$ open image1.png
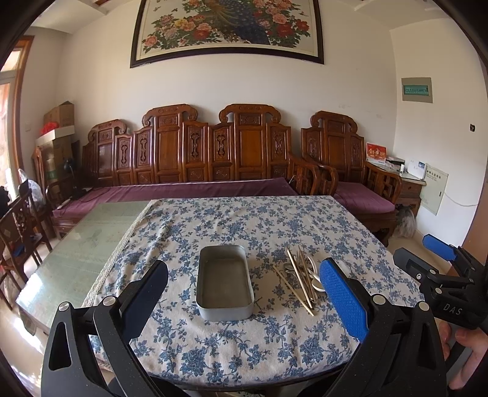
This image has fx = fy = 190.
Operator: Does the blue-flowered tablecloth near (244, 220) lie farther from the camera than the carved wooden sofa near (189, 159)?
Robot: Nope
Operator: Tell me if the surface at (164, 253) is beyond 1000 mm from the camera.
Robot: Nope
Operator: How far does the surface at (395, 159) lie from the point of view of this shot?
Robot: 1509 mm
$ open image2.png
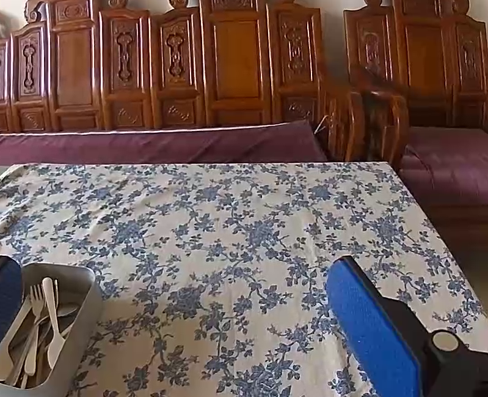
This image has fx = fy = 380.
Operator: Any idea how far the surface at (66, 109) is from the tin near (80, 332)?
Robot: 1373 mm
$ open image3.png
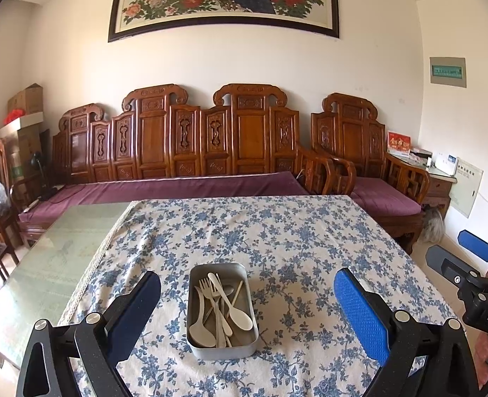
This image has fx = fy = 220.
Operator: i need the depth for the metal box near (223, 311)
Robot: 397 mm
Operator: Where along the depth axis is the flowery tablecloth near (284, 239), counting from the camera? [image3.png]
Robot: 648 mm
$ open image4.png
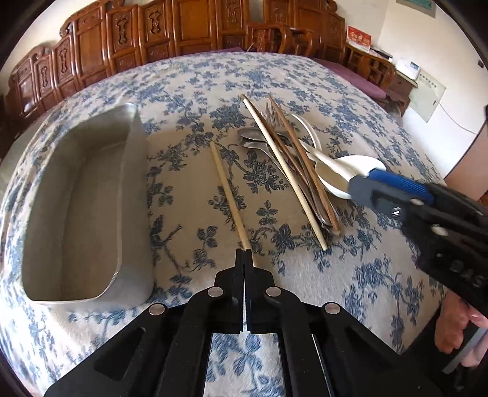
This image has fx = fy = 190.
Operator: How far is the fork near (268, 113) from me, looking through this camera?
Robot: 244 mm
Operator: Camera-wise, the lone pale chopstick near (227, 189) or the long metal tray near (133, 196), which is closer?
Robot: The long metal tray
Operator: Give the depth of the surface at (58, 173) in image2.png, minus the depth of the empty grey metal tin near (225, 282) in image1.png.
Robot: 406 mm
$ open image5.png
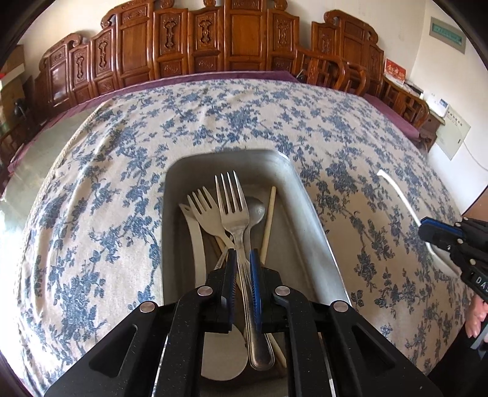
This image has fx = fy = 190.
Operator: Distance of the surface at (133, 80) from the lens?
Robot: 848 mm
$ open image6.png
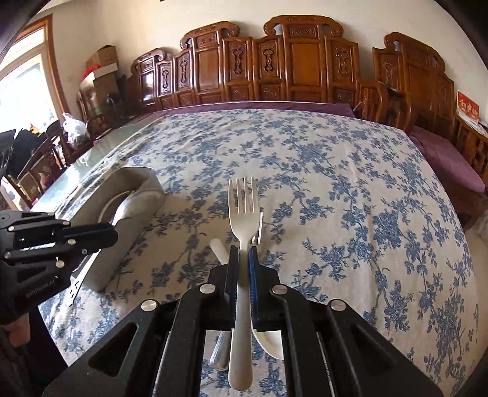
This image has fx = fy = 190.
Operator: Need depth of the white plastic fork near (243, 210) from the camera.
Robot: 150 mm
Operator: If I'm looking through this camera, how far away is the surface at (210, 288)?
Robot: 78 mm
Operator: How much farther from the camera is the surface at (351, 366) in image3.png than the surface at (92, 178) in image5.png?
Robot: 47 mm
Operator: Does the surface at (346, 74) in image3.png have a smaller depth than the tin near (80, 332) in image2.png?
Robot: Nope
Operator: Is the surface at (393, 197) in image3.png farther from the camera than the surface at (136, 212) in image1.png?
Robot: Yep
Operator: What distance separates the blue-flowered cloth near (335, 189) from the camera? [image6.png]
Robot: 264 mm
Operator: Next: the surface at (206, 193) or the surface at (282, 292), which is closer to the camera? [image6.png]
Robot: The surface at (282, 292)
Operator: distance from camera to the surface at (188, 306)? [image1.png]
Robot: 384 mm
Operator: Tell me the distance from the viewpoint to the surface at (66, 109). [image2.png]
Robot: 1506 mm
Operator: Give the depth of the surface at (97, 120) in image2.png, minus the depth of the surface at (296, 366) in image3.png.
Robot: 1226 mm
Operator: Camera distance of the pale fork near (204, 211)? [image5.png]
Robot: 182 mm
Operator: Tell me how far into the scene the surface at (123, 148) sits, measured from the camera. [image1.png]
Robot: 1440 mm
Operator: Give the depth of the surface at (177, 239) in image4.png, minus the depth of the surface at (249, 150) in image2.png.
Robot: -1105 mm
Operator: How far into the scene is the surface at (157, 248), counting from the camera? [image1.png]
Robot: 568 mm
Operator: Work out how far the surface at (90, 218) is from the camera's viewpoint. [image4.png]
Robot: 147 mm
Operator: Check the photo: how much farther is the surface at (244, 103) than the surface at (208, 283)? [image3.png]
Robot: 980 mm
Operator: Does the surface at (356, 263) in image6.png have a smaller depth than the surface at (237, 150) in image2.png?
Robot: Yep
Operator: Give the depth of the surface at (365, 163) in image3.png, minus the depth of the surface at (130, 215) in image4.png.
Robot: 1449 mm
